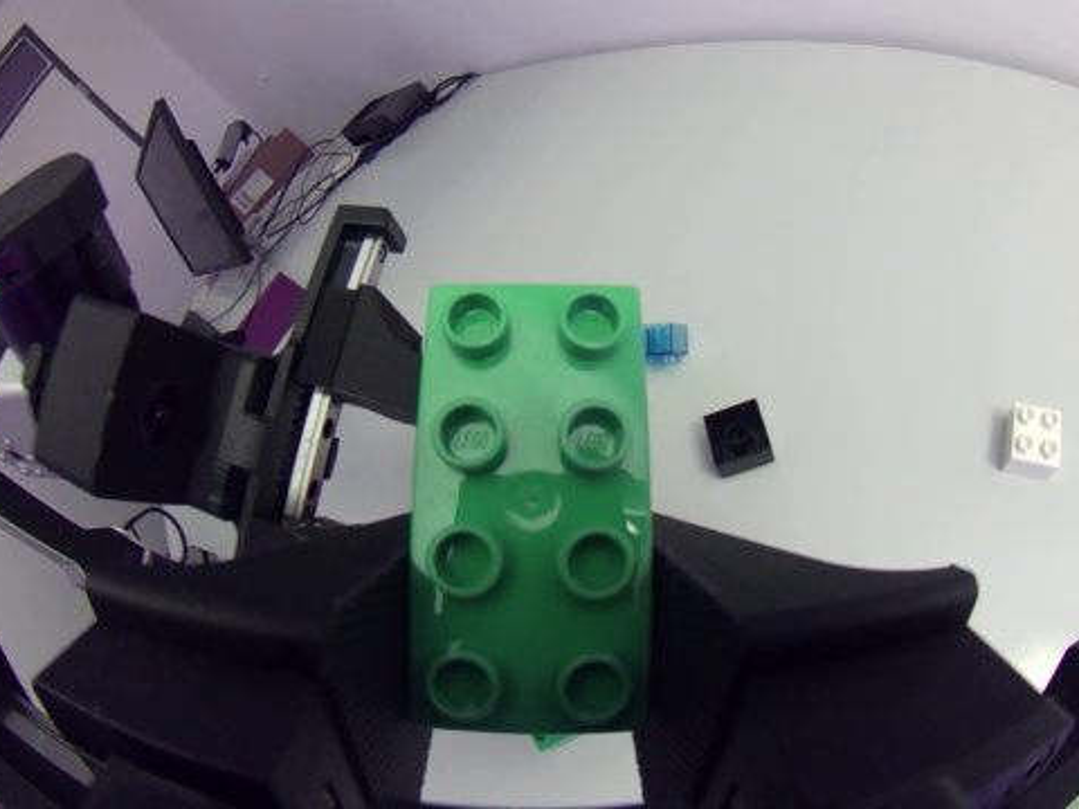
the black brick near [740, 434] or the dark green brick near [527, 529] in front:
the dark green brick
